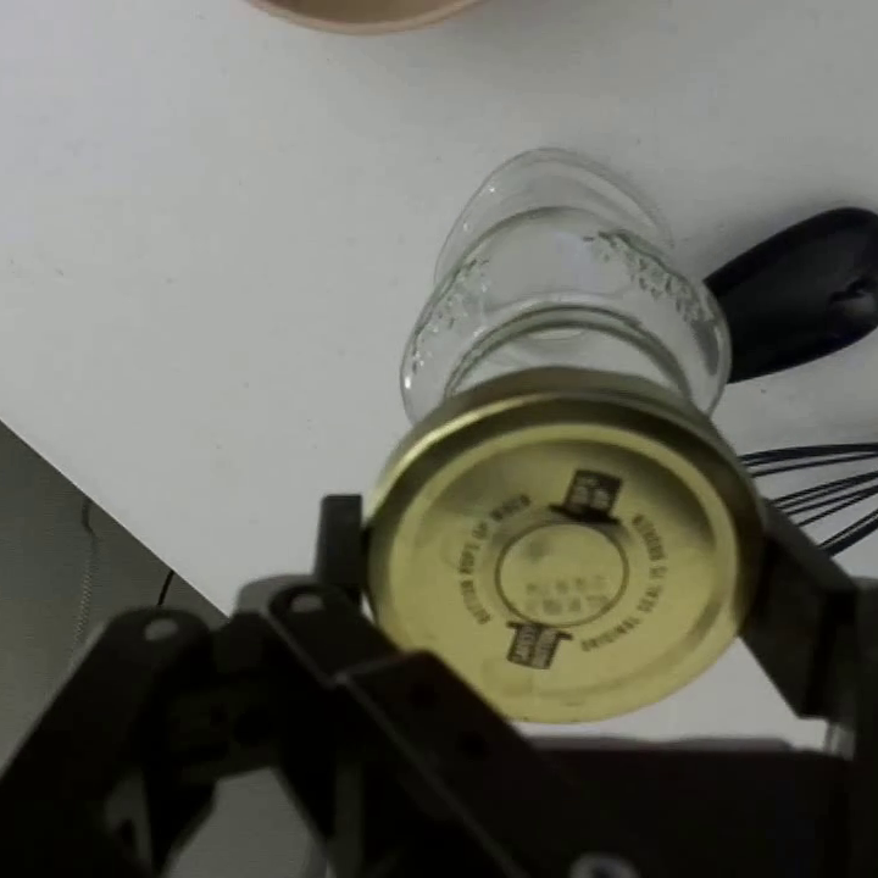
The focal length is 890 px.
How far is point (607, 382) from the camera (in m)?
0.140
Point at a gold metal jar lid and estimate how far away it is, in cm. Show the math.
Position in the image: (566, 528)
Edge pixels: (408, 435), (727, 645)
Size in pixels = √((727 − 408)² + (645 − 435)²) = 382 px
True size ≈ 6.6 cm
Distance from the camera = focal length × true size ÷ size in pixels = 890 × 6.6 ÷ 382 = 15.4 cm
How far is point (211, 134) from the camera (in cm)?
36.2
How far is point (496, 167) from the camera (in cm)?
34.8
